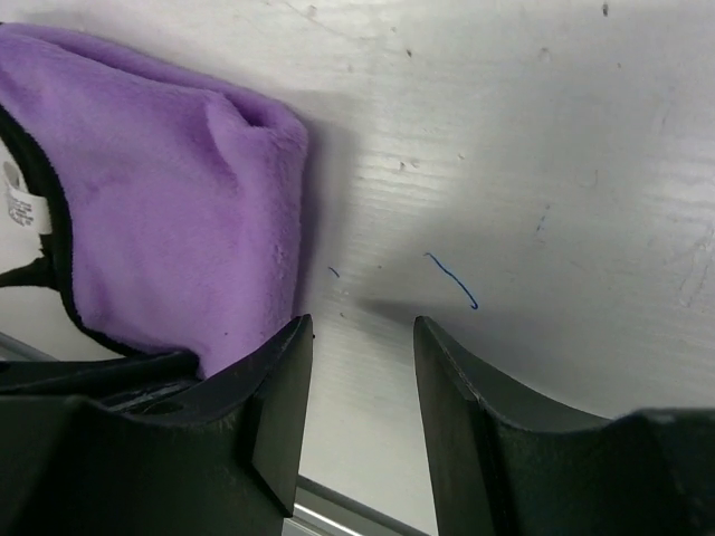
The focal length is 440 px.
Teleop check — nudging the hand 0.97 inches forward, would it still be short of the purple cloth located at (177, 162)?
yep

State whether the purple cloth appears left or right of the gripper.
left

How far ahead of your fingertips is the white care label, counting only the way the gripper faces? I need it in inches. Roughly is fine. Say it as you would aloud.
three inches

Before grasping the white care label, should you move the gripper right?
nope

